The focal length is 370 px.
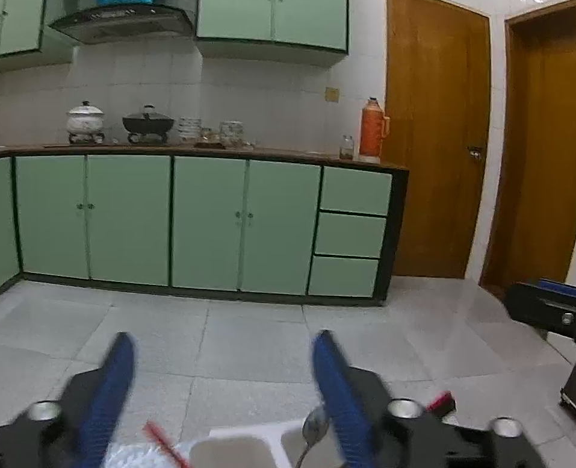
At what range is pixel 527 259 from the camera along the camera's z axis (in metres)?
2.238

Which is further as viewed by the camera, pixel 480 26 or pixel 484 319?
pixel 480 26

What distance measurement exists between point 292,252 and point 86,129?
132.8cm

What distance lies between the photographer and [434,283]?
8.244ft

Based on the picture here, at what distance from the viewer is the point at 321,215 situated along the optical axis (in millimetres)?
1856

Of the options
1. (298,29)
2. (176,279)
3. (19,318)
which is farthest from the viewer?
(176,279)

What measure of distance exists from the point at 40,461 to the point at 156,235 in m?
1.844

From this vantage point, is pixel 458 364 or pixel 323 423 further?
pixel 458 364

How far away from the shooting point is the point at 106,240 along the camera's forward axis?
176.9 centimetres

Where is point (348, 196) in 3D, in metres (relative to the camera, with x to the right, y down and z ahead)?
(0.309, -0.186, 1.843)

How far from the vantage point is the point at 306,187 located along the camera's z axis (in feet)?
5.934

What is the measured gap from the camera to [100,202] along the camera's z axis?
1710 mm

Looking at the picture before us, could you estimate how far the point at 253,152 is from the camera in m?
1.744

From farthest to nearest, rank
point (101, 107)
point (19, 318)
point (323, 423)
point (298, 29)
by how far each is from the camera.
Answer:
point (101, 107)
point (298, 29)
point (19, 318)
point (323, 423)

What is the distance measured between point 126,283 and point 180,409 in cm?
97.7

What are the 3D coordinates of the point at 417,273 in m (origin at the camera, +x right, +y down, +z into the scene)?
(0.977, 0.283, 2.642)

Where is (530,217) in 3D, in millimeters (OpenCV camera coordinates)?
(1757, -122, 2230)

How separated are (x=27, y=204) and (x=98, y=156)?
1.728 feet

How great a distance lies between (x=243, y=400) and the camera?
1.189m

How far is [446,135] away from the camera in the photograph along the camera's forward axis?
7.809 feet

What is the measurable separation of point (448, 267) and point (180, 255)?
78.17 inches

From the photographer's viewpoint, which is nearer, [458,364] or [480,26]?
[458,364]

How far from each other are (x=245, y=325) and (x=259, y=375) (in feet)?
1.257
